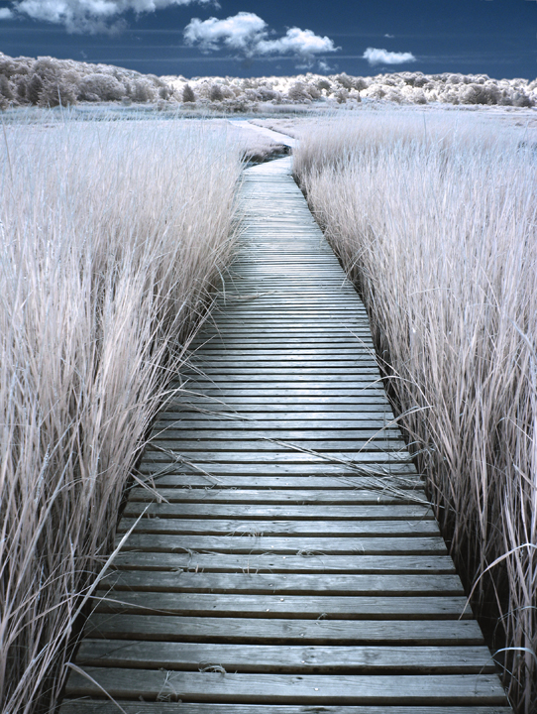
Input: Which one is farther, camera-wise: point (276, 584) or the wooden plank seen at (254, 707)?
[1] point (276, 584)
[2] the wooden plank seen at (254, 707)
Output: 1
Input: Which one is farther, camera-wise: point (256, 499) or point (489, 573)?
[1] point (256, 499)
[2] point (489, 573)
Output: 1
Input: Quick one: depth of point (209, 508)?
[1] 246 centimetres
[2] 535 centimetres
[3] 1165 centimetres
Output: 1
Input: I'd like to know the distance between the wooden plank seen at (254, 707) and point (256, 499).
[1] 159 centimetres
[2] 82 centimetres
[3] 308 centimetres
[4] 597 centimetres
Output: 2
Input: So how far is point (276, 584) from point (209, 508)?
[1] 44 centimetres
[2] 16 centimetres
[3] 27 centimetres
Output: 1
